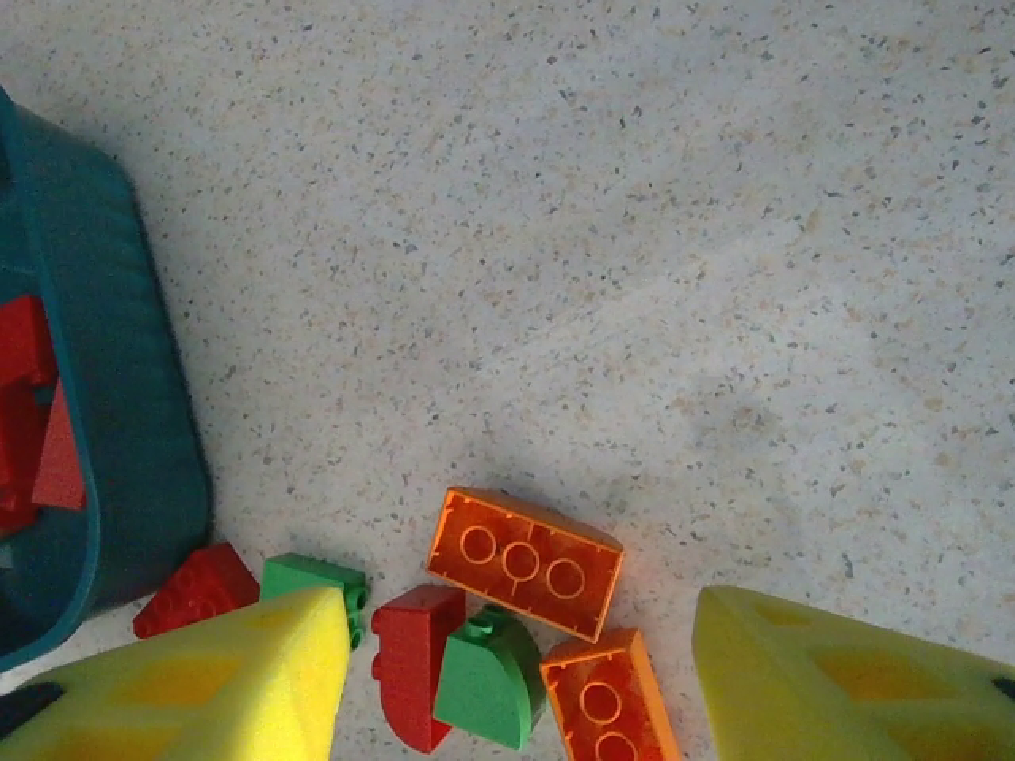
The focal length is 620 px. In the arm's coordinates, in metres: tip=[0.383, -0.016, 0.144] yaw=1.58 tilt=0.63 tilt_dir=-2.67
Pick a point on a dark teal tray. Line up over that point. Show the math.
Dark teal tray: pixel (72, 233)
Going straight down, the gripper lands at: (635, 519)
Offset right in the picture ≈ -0.211 m
Offset up in the picture ≈ 0.112 m
Picture right, in the arm's axes = (cos(yaw), sin(yaw)) = (cos(1.58), sin(1.58)) = (-0.009, 1.000)
Picture up, in the arm's axes = (-sin(yaw), cos(yaw)) = (-1.000, -0.009)
Move = offset right · picture right + offset up · picture up = -0.211 · (-0.009, 1.000) + 0.112 · (-1.000, -0.009) = (-0.110, -0.212) m
New position = tip + move = (0.383, -0.016) + (-0.110, -0.212) = (0.273, -0.228) m
Length of the move = √((-0.110)² + (-0.212)²) = 0.239 m
Already lined up (within 0.02 m)? 0.239 ≥ 0.02, so no
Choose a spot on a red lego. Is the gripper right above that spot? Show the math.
Red lego: pixel (414, 627)
Going straight down, the gripper lands at: (635, 519)
Offset right in the picture ≈ -0.070 m
Offset up in the picture ≈ -0.034 m
Picture right, in the arm's axes = (cos(yaw), sin(yaw)) = (cos(1.58), sin(1.58)) = (-0.009, 1.000)
Picture up, in the arm's axes = (-sin(yaw), cos(yaw)) = (-1.000, -0.009)
Move = offset right · picture right + offset up · picture up = -0.070 · (-0.009, 1.000) + (-0.034) · (-1.000, -0.009) = (0.035, -0.070) m
New position = tip + move = (0.383, -0.016) + (0.035, -0.070) = (0.418, -0.086) m
Length of the move = √(0.035² + (-0.070)²) = 0.078 m
Lined up (within 0.02 m)? 0.078 ≥ 0.02, so no
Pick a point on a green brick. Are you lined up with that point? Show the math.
Green brick: pixel (291, 571)
Going straight down, the gripper lands at: (635, 519)
Offset right in the picture ≈ -0.133 m
Offset up in the picture ≈ -0.023 m
Picture right, in the arm's axes = (cos(yaw), sin(yaw)) = (cos(1.58), sin(1.58)) = (-0.009, 1.000)
Picture up, in the arm's axes = (-sin(yaw), cos(yaw)) = (-1.000, -0.009)
Move = offset right · picture right + offset up · picture up = -0.133 · (-0.009, 1.000) + (-0.023) · (-1.000, -0.009) = (0.024, -0.133) m
New position = tip + move = (0.383, -0.016) + (0.024, -0.133) = (0.407, -0.149) m
Length of the move = √(0.024² + (-0.133)²) = 0.135 m
Lined up (within 0.02 m)? 0.135 ≥ 0.02, so no
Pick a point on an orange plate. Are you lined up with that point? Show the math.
Orange plate: pixel (509, 550)
Going straight down, the gripper lands at: (635, 519)
Offset right in the picture ≈ -0.039 m
Offset up in the picture ≈ -0.010 m
Picture right, in the arm's axes = (cos(yaw), sin(yaw)) = (cos(1.58), sin(1.58)) = (-0.009, 1.000)
Picture up, in the arm's axes = (-sin(yaw), cos(yaw)) = (-1.000, -0.009)
Move = offset right · picture right + offset up · picture up = -0.039 · (-0.009, 1.000) + (-0.010) · (-1.000, -0.009) = (0.010, -0.039) m
New position = tip + move = (0.383, -0.016) + (0.010, -0.039) = (0.393, -0.055) m
Length of the move = √(0.010² + (-0.039)²) = 0.040 m
Lined up (within 0.02 m)? 0.040 ≥ 0.02, so no
